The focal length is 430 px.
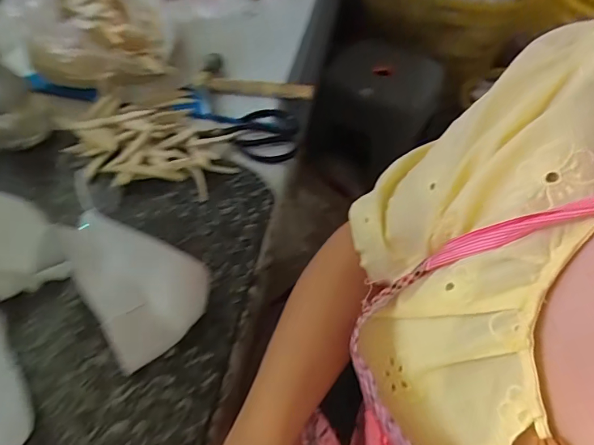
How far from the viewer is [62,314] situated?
406 millimetres

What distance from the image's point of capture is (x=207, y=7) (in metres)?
0.86

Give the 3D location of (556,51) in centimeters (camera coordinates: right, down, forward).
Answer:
(13.1, -8.7, 22.9)

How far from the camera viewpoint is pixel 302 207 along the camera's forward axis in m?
0.94

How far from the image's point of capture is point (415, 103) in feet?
4.27

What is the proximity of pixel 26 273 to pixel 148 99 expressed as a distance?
330 millimetres

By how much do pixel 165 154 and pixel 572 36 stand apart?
42.9 cm

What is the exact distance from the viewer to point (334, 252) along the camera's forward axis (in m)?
0.35

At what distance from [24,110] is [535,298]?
0.57 m

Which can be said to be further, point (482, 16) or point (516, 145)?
point (482, 16)

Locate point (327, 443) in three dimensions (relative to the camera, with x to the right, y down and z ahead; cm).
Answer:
(2.7, 20.3, 39.8)

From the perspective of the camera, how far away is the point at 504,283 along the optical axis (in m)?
0.21

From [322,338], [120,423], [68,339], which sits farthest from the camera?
[68,339]

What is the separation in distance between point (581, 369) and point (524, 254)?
0.167 ft

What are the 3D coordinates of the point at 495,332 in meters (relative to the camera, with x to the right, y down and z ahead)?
(0.090, 0.050, 0.204)

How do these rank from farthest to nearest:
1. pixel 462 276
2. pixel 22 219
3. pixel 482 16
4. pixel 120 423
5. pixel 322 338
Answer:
1. pixel 482 16
2. pixel 22 219
3. pixel 120 423
4. pixel 322 338
5. pixel 462 276

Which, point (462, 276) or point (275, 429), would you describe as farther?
point (275, 429)

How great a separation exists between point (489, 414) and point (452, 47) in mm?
1309

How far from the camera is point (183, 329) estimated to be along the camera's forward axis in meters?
0.39

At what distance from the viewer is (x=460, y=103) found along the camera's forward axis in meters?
1.47

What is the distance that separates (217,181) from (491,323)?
0.39 meters

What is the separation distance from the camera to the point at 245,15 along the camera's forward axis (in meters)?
0.88

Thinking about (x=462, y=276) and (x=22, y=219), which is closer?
(x=462, y=276)
